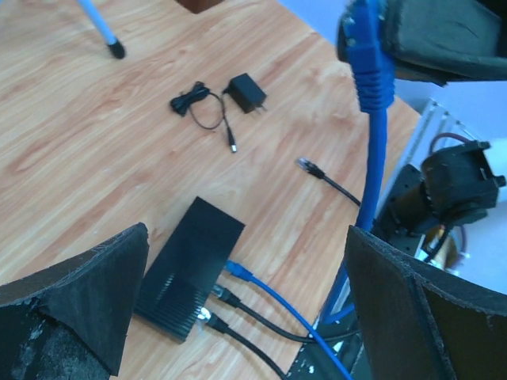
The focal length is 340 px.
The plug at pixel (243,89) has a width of 56 millimeters.
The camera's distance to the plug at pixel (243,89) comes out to 486 millimeters.
